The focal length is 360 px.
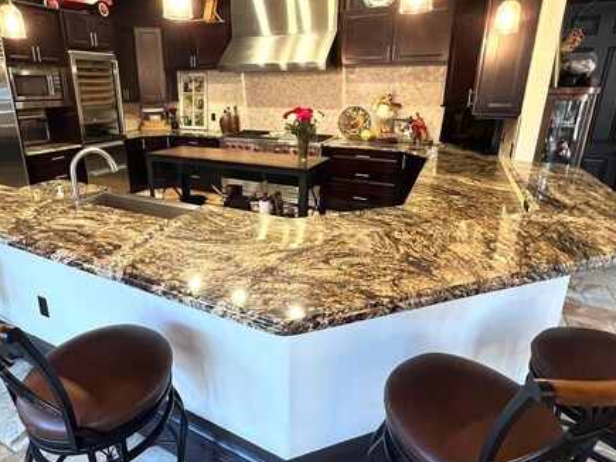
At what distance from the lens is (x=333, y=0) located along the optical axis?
3.96 metres

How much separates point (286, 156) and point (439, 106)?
75.7 inches

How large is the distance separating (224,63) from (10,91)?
239cm

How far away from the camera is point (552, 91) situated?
275 cm

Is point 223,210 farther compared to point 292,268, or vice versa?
point 223,210

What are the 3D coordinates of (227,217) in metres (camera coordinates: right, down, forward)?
(-0.36, -0.06, 1.56)

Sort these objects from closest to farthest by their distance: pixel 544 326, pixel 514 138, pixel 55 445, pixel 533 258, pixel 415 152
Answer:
pixel 55 445 < pixel 533 258 < pixel 544 326 < pixel 514 138 < pixel 415 152

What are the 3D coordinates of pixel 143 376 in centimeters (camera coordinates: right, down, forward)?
(-49, 42, 106)

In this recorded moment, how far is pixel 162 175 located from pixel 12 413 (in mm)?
2735

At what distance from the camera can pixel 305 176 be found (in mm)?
3194

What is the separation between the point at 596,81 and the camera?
276cm

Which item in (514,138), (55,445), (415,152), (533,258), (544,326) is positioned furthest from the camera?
(415,152)

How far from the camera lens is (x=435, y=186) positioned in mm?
2232

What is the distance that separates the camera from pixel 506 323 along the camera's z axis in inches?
61.0

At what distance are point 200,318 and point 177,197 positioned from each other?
3660 millimetres

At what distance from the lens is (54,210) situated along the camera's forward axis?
1.56 m

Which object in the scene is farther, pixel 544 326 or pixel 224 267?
pixel 544 326

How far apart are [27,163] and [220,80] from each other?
8.95ft

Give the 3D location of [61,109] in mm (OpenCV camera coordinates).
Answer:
(-2988, -1466, 3961)

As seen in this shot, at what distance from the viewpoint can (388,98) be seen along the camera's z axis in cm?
431

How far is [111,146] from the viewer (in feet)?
14.3

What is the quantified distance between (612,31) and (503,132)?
5.21 feet

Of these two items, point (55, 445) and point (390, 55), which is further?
point (390, 55)
